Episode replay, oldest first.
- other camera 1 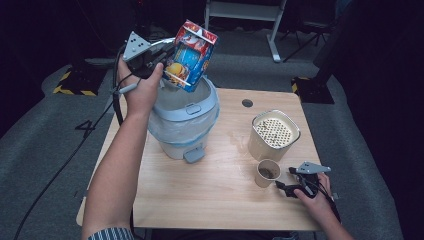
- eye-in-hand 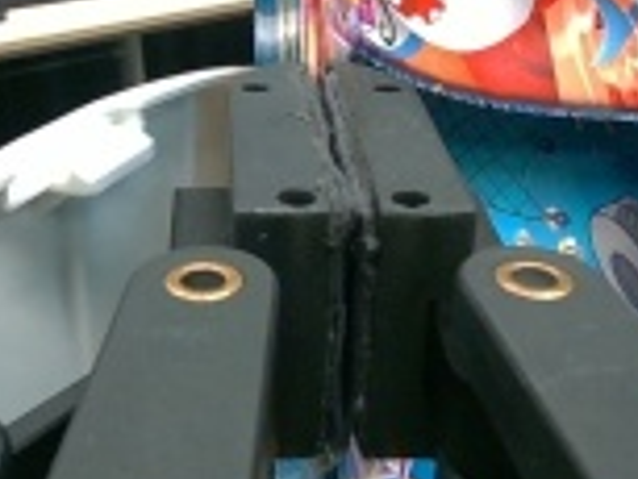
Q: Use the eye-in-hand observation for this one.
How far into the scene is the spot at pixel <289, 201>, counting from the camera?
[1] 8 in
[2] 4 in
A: 2
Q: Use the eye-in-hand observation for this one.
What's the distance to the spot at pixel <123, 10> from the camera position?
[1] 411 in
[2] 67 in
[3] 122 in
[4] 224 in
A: 2
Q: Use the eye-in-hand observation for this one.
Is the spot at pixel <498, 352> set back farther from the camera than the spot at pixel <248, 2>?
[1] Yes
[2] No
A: 2
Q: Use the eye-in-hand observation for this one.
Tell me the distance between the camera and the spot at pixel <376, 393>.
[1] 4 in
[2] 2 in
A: 1
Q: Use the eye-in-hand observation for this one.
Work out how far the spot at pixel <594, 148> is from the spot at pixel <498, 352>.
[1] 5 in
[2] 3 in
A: 1
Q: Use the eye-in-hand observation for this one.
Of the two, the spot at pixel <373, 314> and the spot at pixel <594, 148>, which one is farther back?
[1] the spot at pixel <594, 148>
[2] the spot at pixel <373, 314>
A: 1
